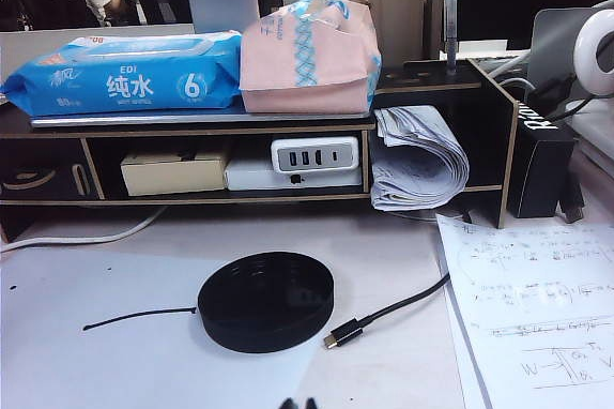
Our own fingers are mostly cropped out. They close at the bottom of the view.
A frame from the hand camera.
Compared with the jaws, the handwritten sheet located at 578,335 is off to the right.
To be in line with the blue wipes pack located at 123,73, the fingertips should slide 18.6 centimeters to the left.
Measured from the fingertips, the flat black round lid located at 265,301 is 27.7 centimeters away.
